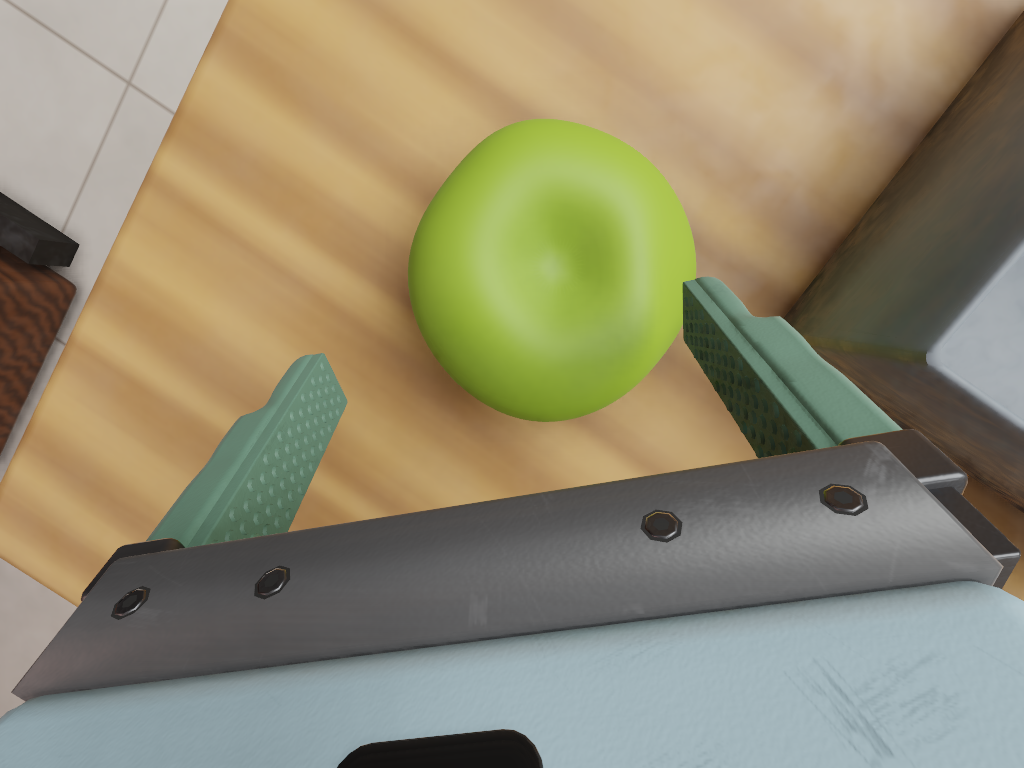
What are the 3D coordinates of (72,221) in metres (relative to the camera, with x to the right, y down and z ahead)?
(-0.996, -0.368, 1.100)

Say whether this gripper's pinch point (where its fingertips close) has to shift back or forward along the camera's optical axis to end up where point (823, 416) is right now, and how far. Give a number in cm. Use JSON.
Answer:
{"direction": "back", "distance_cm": 6.8}

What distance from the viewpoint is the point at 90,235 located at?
1.102 meters

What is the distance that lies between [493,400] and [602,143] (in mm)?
101

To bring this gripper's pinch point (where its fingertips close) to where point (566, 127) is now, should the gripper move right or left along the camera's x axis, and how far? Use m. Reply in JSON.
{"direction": "right", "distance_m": 0.022}

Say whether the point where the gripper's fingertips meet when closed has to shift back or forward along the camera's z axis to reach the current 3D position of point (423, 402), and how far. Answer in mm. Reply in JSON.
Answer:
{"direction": "forward", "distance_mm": 103}

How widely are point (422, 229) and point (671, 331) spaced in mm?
103

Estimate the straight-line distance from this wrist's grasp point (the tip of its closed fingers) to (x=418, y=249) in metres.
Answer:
0.055

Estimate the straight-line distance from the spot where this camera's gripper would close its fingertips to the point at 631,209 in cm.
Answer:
6.8

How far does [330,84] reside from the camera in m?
0.233

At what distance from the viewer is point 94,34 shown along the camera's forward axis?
1.030 m

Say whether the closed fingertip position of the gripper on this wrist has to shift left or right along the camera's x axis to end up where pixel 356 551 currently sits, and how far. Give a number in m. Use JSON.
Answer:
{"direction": "left", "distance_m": 0.018}

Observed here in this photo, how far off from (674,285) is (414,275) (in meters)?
0.098

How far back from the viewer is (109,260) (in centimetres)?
25.7

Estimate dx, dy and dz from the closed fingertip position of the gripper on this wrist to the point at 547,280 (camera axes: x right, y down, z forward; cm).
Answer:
(1.6, -2.6, 2.8)

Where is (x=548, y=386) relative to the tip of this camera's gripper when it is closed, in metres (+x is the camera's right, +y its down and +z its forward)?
(0.016, 0.013, 0.024)

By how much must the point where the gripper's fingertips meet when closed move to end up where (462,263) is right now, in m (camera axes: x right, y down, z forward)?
(-0.014, -0.030, 0.016)

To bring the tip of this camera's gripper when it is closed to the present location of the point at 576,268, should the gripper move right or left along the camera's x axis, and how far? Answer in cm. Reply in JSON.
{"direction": "right", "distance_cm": 2.7}

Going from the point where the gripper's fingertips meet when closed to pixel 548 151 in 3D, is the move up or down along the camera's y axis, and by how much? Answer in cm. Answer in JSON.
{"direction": "up", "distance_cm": 6.7}

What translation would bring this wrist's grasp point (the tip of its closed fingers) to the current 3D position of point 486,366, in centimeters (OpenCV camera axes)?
(-0.7, 0.6, 2.6)
